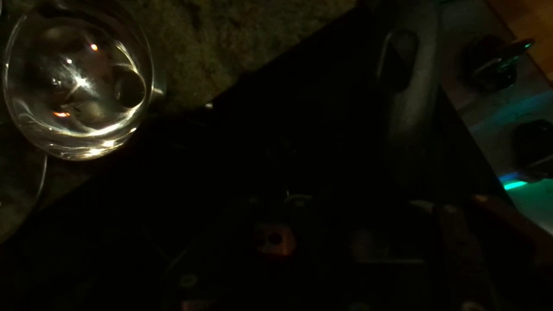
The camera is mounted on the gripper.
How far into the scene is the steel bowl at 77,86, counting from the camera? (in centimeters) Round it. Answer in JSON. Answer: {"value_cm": 25}
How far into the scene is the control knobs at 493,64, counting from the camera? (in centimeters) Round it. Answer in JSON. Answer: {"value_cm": 23}
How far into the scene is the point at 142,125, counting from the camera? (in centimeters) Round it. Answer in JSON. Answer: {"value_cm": 24}
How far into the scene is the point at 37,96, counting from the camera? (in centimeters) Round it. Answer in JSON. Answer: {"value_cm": 23}
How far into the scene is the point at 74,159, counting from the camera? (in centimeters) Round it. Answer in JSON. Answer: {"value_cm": 23}
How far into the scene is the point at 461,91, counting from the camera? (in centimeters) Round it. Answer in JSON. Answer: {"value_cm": 24}
